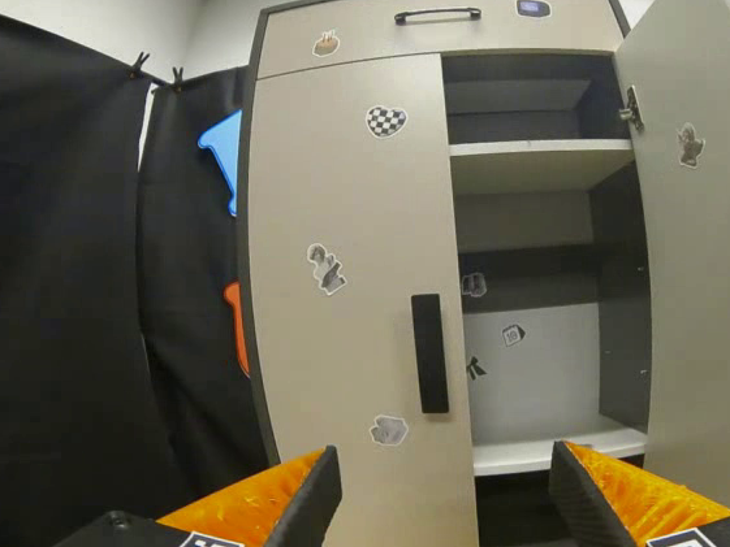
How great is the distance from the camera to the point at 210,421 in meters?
1.011

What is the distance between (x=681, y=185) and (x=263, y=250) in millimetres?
456

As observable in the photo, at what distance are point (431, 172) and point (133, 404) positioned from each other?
0.931m

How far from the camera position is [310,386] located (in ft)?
1.556

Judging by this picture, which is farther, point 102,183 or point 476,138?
point 102,183

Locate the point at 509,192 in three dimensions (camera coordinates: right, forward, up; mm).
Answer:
(253, 696, 166)

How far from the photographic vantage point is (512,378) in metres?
0.708

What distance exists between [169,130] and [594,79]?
1.054 meters

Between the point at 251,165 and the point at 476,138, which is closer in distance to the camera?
the point at 251,165

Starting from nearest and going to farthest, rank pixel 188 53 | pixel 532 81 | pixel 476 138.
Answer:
1. pixel 532 81
2. pixel 476 138
3. pixel 188 53

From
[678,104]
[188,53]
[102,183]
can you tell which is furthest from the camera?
[188,53]

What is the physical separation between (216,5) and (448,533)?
7.668ft

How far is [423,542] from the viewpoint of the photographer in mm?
451

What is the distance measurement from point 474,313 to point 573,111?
47.1 centimetres

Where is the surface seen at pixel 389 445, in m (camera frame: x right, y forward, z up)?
(0.021, 0.456, -0.230)

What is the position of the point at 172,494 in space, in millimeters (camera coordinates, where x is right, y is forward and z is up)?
(-562, 896, -659)

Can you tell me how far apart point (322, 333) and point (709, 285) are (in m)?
0.404

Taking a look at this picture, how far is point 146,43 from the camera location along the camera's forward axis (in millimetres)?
1306

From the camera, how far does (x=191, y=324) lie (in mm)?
1006

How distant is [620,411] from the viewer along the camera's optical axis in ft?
1.810

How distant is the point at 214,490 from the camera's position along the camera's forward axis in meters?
1.008

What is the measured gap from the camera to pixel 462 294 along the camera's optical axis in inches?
28.62
